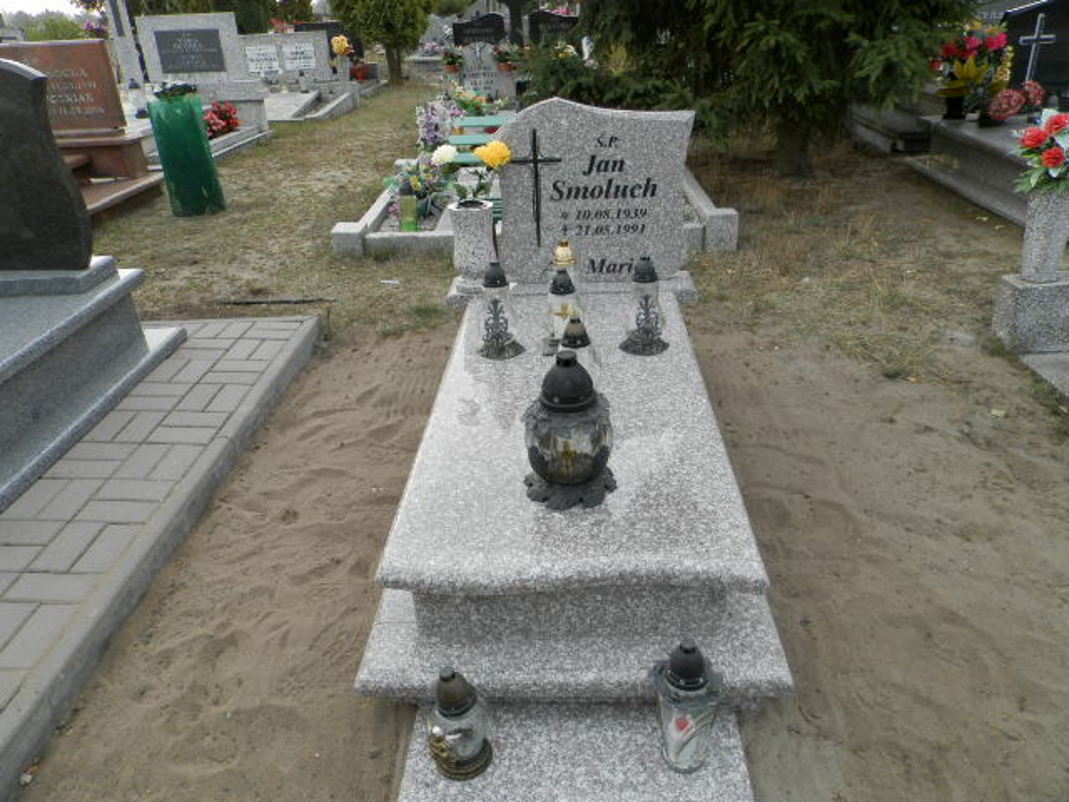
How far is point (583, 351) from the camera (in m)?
2.08
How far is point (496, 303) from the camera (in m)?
2.31
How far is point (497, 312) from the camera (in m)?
2.31
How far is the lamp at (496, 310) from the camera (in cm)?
238.0
